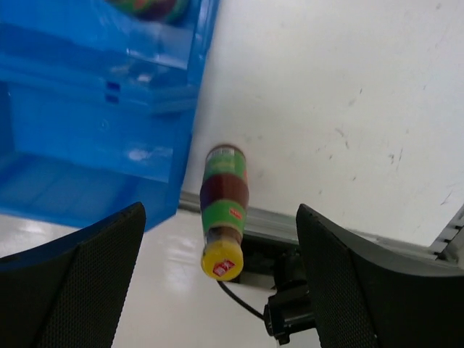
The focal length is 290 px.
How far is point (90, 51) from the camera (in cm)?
29.2
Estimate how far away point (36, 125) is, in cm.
35.6
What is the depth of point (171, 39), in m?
0.309
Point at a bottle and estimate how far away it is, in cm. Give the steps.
Pixel: (225, 193)
Endpoints: (201, 212), (246, 212)
Size in pixels = 246 - 201 = 45 px
Actual size: about 4.1 cm
Distance from the camera = focal length * actual size / size in pixels = 290 * 4.1 / 45 = 26.4 cm
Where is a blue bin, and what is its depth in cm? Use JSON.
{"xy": [100, 83], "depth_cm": 22.7}
